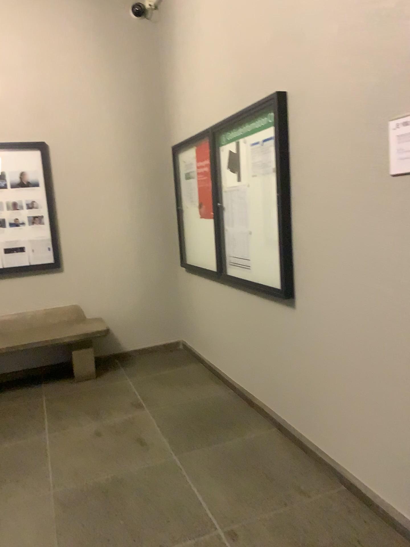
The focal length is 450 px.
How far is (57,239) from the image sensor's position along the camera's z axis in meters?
4.16

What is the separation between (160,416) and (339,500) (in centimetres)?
139

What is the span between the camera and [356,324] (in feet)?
6.88

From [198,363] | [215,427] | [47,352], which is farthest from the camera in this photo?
[198,363]

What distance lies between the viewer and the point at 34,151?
4.02 metres

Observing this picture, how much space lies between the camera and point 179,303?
15.3 feet

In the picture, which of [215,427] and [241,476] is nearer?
[241,476]

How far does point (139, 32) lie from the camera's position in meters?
4.24

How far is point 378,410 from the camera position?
79.2 inches

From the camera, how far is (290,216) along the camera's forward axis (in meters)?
2.50

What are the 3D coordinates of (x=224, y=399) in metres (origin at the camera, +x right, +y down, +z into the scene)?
(0.15, 0.98, 3.39)

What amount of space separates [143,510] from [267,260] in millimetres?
1558

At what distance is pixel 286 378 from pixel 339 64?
176cm

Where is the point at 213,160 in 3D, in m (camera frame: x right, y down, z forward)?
(0.07, -0.80, 3.41)

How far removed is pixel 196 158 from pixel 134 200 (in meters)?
0.90

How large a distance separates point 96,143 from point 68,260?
1.12m

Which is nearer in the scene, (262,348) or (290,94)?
(290,94)

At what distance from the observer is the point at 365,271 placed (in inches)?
78.8

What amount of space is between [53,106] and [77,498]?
3.21 m

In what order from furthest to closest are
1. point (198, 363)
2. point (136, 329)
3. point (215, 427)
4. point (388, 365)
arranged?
point (136, 329)
point (198, 363)
point (215, 427)
point (388, 365)

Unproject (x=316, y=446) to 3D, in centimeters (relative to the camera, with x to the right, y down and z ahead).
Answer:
(62, 99, 252)

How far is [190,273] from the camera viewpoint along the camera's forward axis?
4.29 meters

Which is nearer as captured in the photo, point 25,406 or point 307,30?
point 307,30
